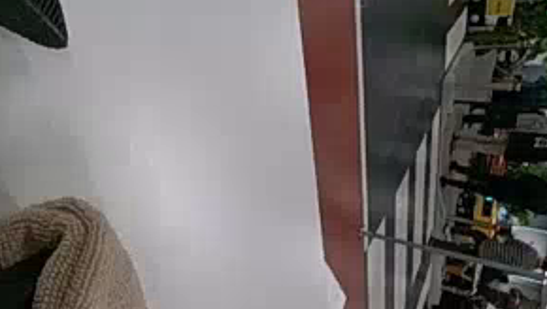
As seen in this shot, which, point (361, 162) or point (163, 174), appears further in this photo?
point (361, 162)

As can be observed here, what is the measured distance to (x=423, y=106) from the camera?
4.834 meters

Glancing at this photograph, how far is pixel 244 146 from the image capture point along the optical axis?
324 millimetres

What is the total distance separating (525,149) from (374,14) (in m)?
4.663

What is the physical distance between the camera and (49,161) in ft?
0.595

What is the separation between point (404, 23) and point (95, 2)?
3909mm

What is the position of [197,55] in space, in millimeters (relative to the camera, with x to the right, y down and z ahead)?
(-50, -65, 262)

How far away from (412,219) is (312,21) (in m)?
3.441

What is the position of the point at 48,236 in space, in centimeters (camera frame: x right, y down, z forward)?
(-8.5, 3.1, 14.5)

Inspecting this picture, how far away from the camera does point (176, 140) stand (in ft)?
0.837

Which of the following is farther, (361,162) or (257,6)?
(361,162)

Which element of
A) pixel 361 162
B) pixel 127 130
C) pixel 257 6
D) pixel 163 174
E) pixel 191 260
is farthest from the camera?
pixel 361 162

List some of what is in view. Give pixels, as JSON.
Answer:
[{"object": "towel", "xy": [102, 300]}]

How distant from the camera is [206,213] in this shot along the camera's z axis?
0.294 metres

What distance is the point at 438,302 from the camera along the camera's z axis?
6.636 metres

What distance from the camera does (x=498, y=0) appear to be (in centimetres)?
699.8

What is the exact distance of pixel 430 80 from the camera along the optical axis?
499.4cm

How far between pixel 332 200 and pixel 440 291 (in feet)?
15.458
